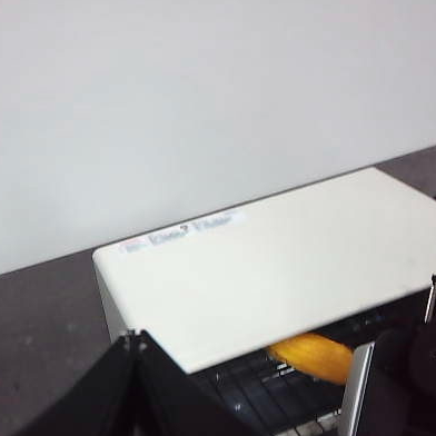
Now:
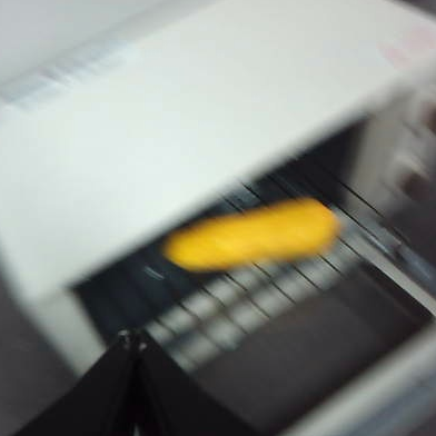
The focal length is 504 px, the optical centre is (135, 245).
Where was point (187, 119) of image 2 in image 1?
[289, 273]
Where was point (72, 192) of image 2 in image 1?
[194, 309]
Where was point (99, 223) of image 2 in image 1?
[213, 333]
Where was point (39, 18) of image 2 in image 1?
[164, 189]
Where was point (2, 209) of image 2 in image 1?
[138, 311]
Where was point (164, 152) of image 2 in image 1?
[269, 293]
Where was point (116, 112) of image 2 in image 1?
[232, 259]
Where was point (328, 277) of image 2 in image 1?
out of view
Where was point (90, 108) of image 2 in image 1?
[212, 253]
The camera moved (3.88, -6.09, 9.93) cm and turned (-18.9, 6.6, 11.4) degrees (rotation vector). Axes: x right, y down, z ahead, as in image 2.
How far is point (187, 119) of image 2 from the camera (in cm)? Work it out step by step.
Match in image 1: (289, 273)
Lens distortion: small
Without the rotation = (289, 273) rotated by (18.9, -6.6, -11.4) degrees = (219, 79)
Shift in y = 79 − 119 = -40 px
Pixels from centre = 79 − 245 = -166 px
Depth = (focal length × move down − pixels from centre × move ahead) ÷ shift = (504 × (-6.09) − (-166) × 9.93) ÷ (-40) = (-3069.36 − (-1648.38)) ÷ (-40) = -1420.98 ÷ (-40) = 35.5 cm
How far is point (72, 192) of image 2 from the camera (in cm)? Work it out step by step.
Match in image 1: (194, 309)
Lens distortion: small
Without the rotation = (194, 309) rotated by (18.9, -6.6, -11.4) degrees = (131, 135)
Shift in x = 131 − 72 = 59 px
Pixels from centre = 131 − 135 = -4 px
Depth = (focal length × move right − pixels from centre × move ahead) ÷ shift = (504 × 3.88 − (-4) × 9.93) ÷ 59 = (1955.52 − (-39.72)) ÷ 59 = 1995.24 ÷ 59 = 33.8 cm
